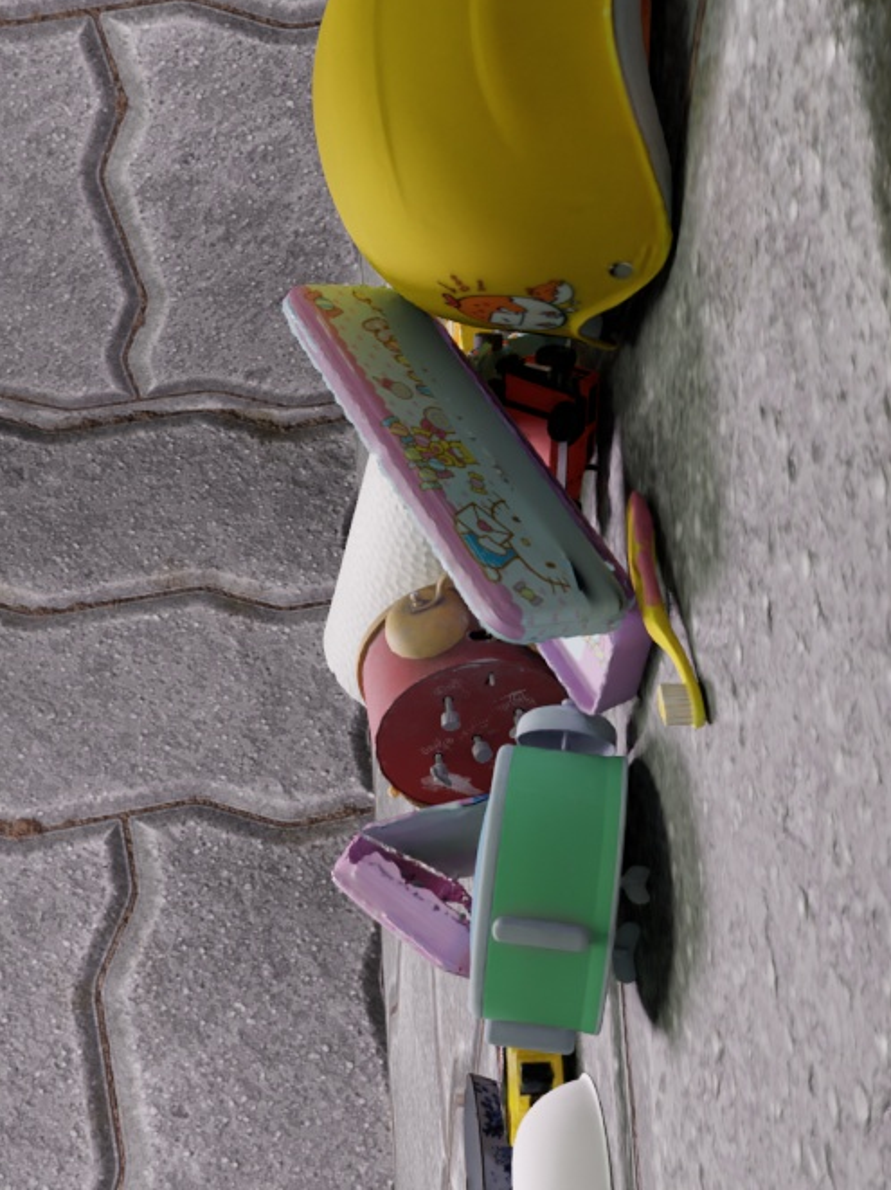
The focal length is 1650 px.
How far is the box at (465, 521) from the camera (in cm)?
73.5
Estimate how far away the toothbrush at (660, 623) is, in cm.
66.0
